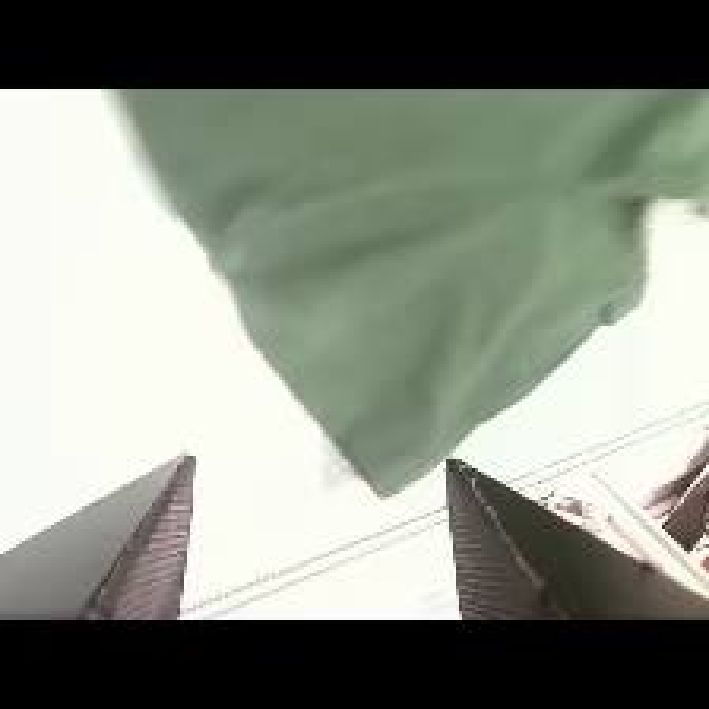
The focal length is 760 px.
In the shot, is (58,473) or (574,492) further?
(574,492)

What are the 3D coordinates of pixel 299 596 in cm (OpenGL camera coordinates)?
(-1.7, -12.4, -40.9)

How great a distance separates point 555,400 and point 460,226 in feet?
0.599

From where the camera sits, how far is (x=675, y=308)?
42.8 cm

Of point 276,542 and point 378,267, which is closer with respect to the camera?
point 378,267

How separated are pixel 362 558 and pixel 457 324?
0.172 m

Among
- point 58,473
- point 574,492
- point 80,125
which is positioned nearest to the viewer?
point 80,125

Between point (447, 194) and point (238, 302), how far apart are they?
0.080m

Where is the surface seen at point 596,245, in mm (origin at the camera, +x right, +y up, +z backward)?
(115, 53, -328)

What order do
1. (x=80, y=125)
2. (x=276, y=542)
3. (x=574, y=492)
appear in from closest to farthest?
1. (x=80, y=125)
2. (x=276, y=542)
3. (x=574, y=492)

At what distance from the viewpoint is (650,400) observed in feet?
1.639

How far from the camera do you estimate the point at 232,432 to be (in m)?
0.287

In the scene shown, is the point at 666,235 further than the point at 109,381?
Yes

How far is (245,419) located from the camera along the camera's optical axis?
286 mm

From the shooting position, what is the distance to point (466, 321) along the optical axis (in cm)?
31.0

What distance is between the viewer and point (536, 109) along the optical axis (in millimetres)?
251

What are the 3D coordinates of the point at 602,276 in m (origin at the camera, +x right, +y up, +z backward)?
(0.125, 0.041, -0.348)

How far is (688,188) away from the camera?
0.331 metres

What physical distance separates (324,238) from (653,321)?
0.259m

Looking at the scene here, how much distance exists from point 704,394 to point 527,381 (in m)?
0.245

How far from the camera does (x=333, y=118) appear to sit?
211mm

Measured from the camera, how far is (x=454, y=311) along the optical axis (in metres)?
0.303

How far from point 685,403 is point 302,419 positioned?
0.354 meters
